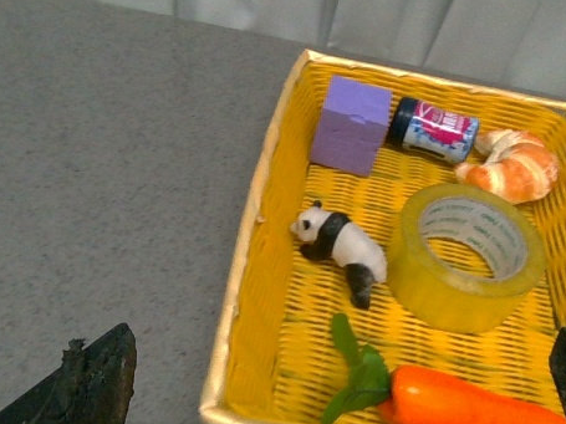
the spot at (118, 336) depth: 9.1 centimeters
closer: the spot at (370, 382) or the spot at (455, 297): the spot at (370, 382)
the spot at (474, 168) camera distance: 44.3 centimeters
the spot at (531, 165) depth estimate: 43.7 centimeters
the spot at (474, 168) ↔ the spot at (370, 382) distance: 24.0 centimeters
farther item, the spot at (101, 10) vs the spot at (178, 271): the spot at (101, 10)
